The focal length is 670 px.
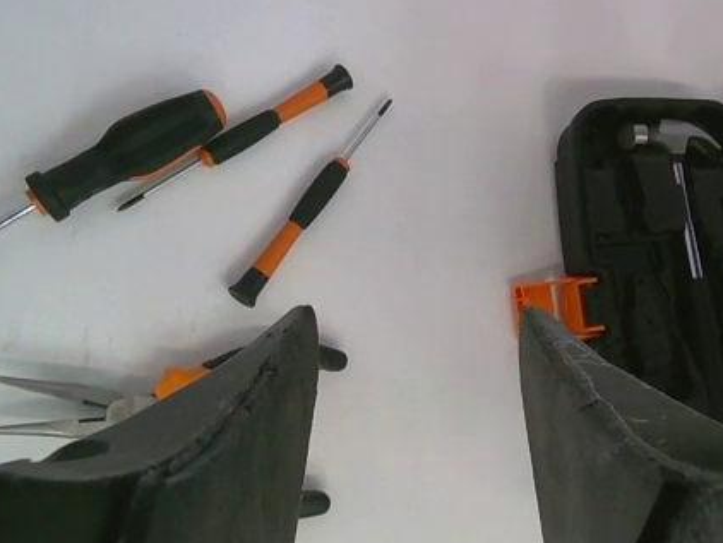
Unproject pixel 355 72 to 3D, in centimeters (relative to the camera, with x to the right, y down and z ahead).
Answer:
(-0.3, -11.7, 38.9)

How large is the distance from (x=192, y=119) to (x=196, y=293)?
87mm

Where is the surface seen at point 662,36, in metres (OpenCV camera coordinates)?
(0.218, -0.171, 0.458)

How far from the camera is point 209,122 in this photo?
0.336 m

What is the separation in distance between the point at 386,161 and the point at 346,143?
0.082 ft

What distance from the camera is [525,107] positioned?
16.39 inches

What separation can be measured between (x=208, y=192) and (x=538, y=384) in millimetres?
266

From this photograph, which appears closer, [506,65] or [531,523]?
[531,523]

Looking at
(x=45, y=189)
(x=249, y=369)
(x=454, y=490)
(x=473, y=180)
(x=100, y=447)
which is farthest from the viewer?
(x=473, y=180)

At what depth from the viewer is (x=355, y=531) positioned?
1.142 feet

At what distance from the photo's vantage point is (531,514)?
1.229ft

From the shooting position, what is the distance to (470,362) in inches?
14.92

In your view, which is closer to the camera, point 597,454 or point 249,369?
point 597,454

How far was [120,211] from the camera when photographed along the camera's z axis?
34.2 cm

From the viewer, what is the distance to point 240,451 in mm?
92

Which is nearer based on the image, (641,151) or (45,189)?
(45,189)

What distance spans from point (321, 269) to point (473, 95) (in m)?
0.148

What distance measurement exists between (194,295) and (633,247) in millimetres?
256

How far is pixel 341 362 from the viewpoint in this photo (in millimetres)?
351

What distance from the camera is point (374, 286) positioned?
0.371 meters

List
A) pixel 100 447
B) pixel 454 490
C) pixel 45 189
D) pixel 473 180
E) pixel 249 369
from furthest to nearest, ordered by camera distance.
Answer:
pixel 473 180, pixel 454 490, pixel 45 189, pixel 249 369, pixel 100 447

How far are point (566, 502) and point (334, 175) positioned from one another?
282 millimetres

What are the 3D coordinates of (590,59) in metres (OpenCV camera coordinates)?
(0.156, -0.145, 0.437)
